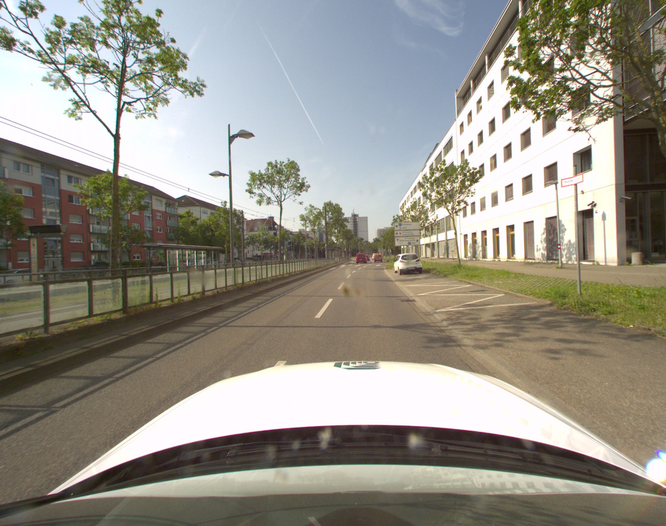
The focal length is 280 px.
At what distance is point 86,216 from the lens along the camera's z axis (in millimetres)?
43064

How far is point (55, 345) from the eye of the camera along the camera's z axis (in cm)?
473

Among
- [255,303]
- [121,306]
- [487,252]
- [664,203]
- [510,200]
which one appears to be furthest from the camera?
[487,252]

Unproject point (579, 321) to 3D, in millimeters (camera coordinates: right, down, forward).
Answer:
(4844, 1140, 5158)

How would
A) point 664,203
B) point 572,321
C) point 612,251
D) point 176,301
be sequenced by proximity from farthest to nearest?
point 664,203 > point 612,251 > point 176,301 > point 572,321

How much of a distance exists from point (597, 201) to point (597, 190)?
565 millimetres

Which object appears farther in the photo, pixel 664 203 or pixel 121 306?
pixel 664 203

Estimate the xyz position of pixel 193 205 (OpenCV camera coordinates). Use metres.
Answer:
(-33.68, -14.01, 70.37)

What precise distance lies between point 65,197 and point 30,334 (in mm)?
48528

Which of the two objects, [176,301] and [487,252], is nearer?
[176,301]

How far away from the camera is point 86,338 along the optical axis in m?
5.11

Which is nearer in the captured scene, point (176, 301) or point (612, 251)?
point (176, 301)

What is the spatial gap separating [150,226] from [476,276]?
59675 millimetres

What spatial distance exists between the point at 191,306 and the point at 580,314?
941 centimetres

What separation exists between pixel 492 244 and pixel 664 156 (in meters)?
23.6

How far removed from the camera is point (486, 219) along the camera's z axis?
2756cm

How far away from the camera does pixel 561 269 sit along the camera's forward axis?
13.2 m

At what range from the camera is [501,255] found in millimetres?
24731

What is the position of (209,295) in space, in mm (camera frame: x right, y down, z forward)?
(-3841, 995, 9136)

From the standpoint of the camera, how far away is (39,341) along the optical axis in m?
4.54

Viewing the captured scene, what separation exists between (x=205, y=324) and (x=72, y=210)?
159 feet

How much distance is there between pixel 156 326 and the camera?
6.08 metres

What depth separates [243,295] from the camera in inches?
409
